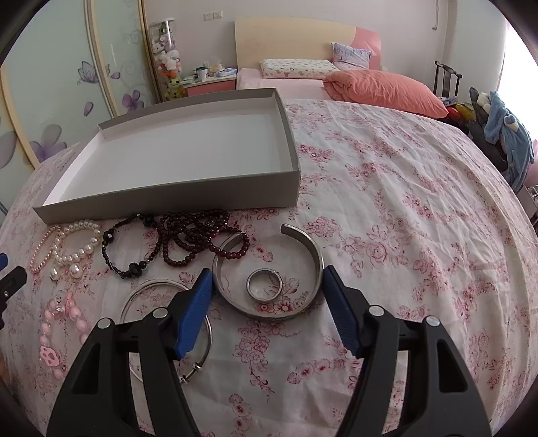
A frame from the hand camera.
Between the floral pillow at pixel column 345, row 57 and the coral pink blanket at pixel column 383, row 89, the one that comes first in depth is the coral pink blanket.
